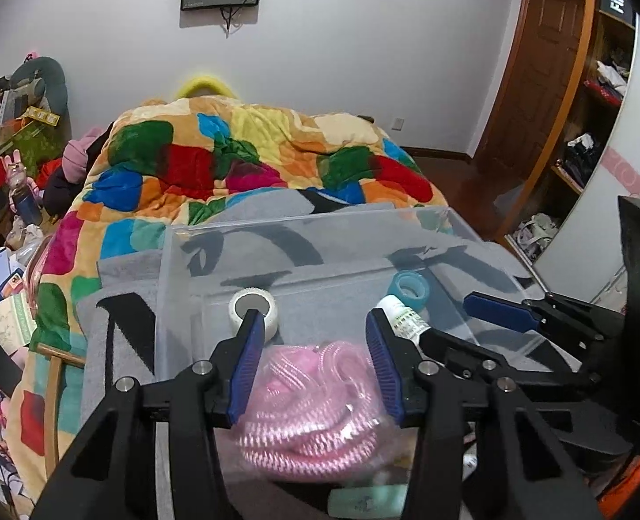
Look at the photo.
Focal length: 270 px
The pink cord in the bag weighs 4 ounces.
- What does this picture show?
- Black gripper arms with blue pads reach over a clear plastic bin holding a few small items, set on a bed in a cluttered bedroom.
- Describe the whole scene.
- A clear plastic bin sits on a bed with a multicoloured quilt and grey bedding, and it holds rolls of tape, a small white bottle and a bag of pink cord. Black gripper arms with blue pads come in from the bottom and right of the view. Behind the bed are a pale wall, a wooden door, shelves with clothes and a pile of assorted belongings.
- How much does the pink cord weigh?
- 4 ounces
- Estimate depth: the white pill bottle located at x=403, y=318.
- 199 millimetres
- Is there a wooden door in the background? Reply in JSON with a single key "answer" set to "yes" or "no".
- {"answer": "yes"}
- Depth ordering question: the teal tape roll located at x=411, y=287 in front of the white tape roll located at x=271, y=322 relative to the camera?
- No
